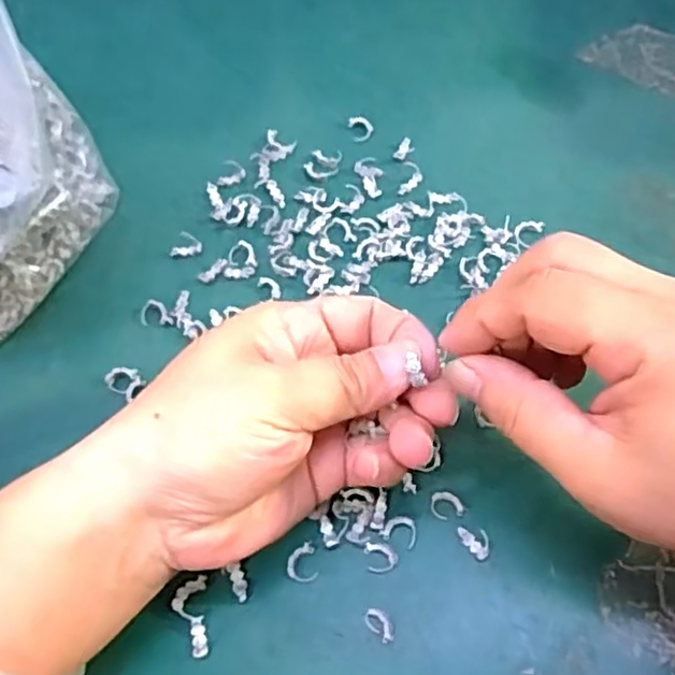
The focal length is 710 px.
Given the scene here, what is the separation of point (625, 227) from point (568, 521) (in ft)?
0.473

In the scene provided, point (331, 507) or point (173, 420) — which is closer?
point (173, 420)

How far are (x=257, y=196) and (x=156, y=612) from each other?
0.190 m

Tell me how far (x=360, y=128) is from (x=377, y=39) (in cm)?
7.0

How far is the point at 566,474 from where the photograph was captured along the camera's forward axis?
0.197 m

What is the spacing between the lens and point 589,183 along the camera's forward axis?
336 mm

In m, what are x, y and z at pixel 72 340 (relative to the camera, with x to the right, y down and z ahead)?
(-0.114, 0.002, 0.322)

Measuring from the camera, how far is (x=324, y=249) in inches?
12.93

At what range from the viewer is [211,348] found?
0.224 metres

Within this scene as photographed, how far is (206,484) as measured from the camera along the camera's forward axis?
206mm

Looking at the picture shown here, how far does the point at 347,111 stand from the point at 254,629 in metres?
0.257

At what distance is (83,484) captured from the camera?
0.689 feet

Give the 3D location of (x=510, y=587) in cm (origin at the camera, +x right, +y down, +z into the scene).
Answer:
(6.3, 9.1, 25.0)

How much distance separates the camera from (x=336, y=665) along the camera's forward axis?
24.3cm

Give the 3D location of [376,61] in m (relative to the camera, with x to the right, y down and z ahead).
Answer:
(0.022, -0.150, 0.391)

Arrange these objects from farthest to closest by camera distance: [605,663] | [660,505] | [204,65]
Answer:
1. [204,65]
2. [605,663]
3. [660,505]

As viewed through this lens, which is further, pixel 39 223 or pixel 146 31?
pixel 146 31

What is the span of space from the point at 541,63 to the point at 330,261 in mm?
167

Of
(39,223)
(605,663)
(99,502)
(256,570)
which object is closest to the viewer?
(99,502)

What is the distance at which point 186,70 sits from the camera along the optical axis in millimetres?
400

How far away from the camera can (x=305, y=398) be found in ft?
0.709

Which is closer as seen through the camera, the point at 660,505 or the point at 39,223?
the point at 660,505

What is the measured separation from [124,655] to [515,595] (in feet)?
0.459
